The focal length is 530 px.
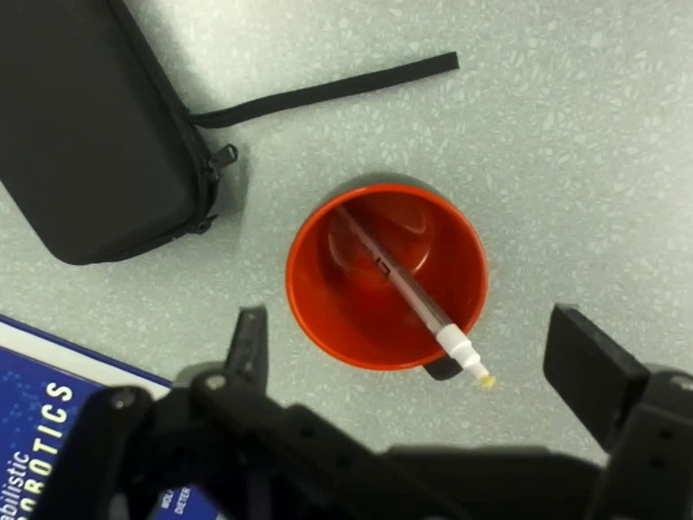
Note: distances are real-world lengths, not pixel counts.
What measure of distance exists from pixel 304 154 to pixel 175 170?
79 mm

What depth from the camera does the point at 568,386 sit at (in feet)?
0.498

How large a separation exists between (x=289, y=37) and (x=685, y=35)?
201mm

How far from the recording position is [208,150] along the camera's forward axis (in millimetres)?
285

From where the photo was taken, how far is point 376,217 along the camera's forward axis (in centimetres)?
30.9

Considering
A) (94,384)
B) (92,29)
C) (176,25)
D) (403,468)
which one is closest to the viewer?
(403,468)

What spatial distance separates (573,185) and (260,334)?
0.232 m

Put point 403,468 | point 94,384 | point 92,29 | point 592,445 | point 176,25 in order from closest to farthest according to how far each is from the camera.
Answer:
point 403,468
point 92,29
point 176,25
point 94,384
point 592,445

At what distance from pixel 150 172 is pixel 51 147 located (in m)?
0.052

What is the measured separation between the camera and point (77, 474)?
0.278ft

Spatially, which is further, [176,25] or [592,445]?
[592,445]

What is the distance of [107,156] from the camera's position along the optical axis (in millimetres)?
256

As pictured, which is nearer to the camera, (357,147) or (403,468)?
(403,468)

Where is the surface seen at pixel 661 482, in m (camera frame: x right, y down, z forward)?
(0.047, 0.033, 0.083)

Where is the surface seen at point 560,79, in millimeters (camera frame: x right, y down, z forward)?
(112, -95, 290)

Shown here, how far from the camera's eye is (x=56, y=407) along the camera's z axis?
12.80 inches

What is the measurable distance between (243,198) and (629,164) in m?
0.217

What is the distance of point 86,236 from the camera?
0.882 ft

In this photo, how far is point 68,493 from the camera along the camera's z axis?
8.1 cm

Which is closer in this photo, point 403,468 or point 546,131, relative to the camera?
point 403,468

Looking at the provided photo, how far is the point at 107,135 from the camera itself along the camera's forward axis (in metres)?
0.253

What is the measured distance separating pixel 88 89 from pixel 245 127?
0.087 m

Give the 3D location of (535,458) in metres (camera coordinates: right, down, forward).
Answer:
(0.034, 0.036, 0.098)
